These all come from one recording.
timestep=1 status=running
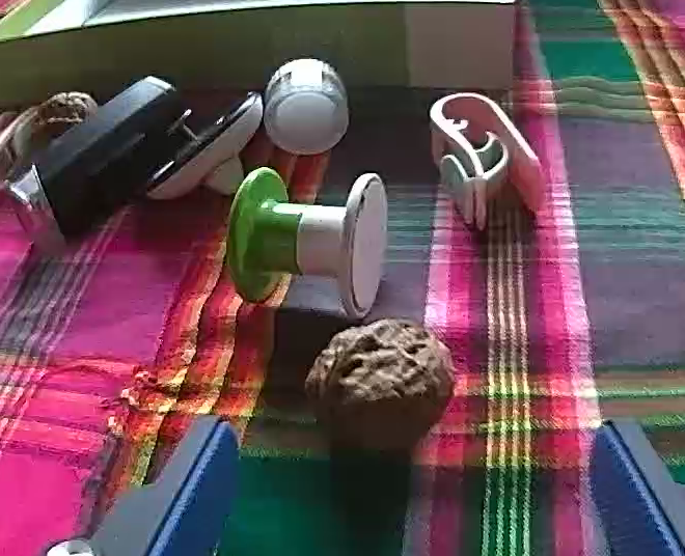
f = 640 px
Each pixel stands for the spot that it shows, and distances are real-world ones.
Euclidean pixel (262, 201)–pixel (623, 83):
15.3cm.
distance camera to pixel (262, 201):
15.0cm.
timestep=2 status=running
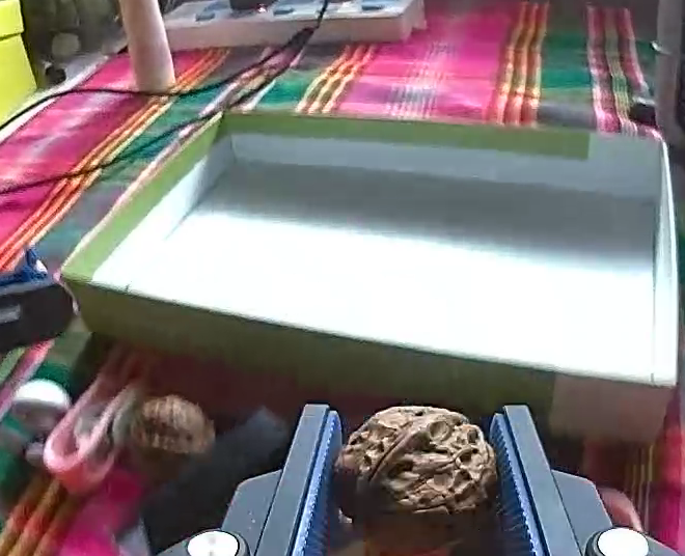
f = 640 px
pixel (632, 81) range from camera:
39.8cm.
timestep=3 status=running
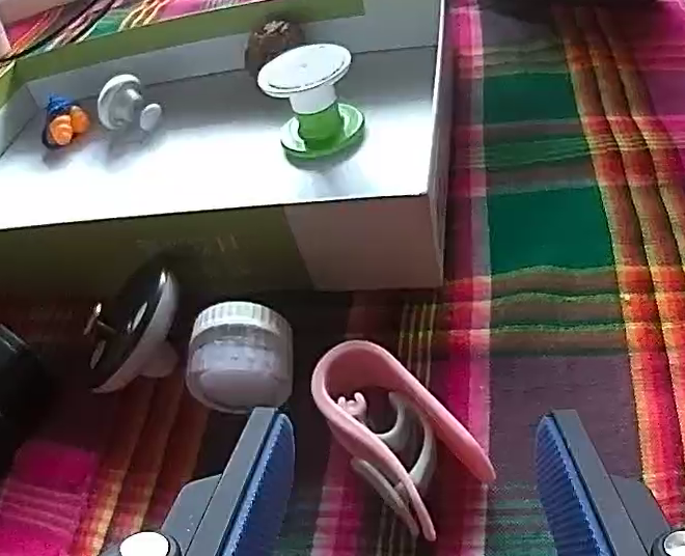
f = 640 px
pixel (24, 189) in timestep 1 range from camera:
17.5cm.
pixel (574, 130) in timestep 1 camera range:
20.0cm.
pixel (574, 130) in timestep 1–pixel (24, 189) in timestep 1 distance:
17.7cm.
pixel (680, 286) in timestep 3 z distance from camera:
16.0cm.
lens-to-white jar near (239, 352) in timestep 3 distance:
15.2cm.
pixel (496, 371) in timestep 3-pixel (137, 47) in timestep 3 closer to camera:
Pixel (496, 371) in timestep 3.
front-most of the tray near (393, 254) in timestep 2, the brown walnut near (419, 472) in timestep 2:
The brown walnut.
